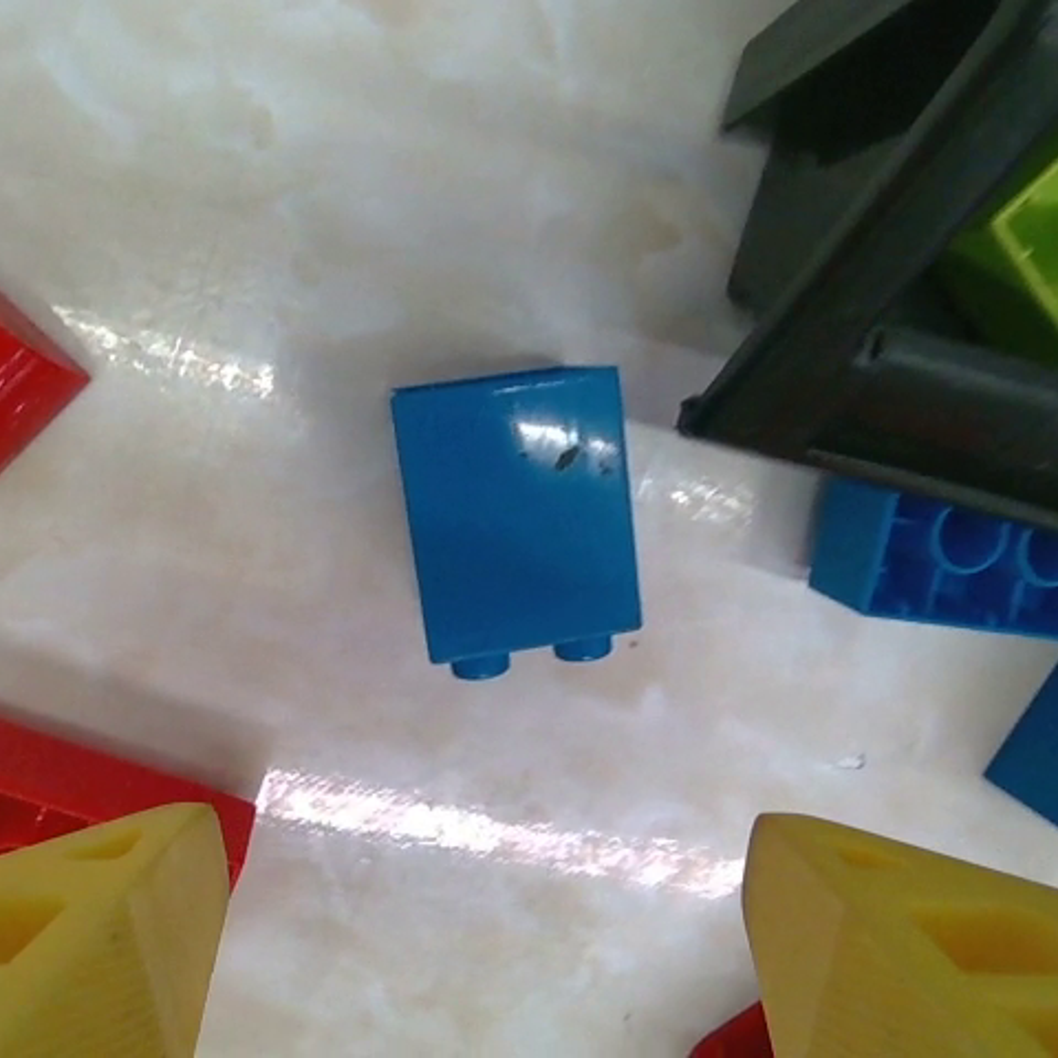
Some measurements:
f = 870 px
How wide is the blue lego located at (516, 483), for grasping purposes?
Close to 3.1 cm.
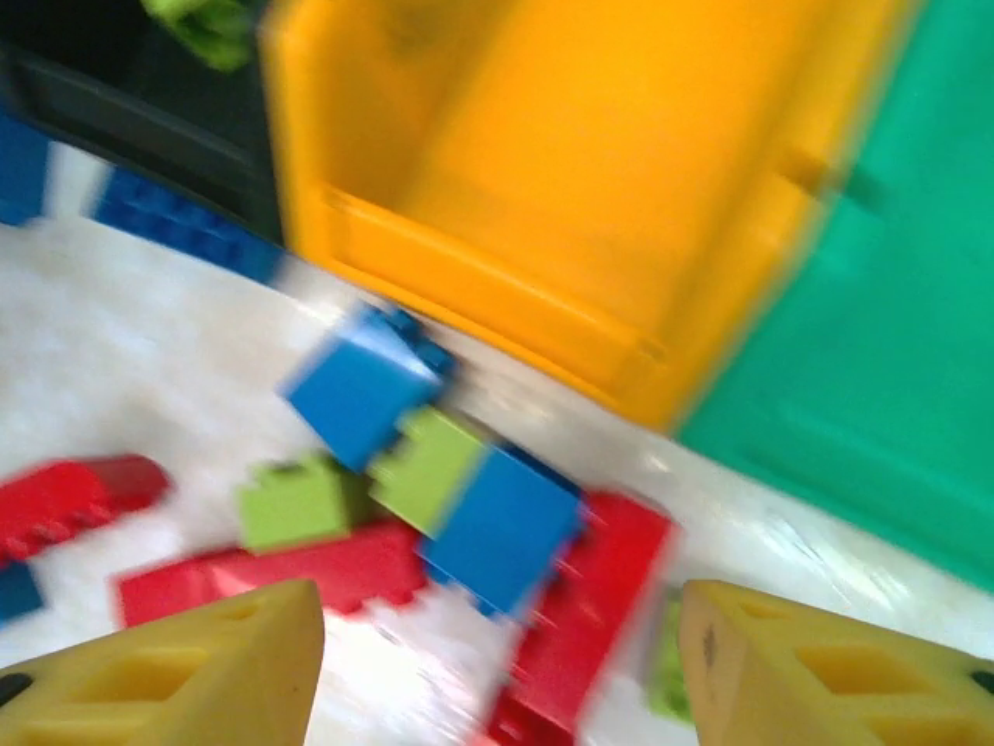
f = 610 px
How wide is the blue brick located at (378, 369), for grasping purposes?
Close to 4.3 cm.
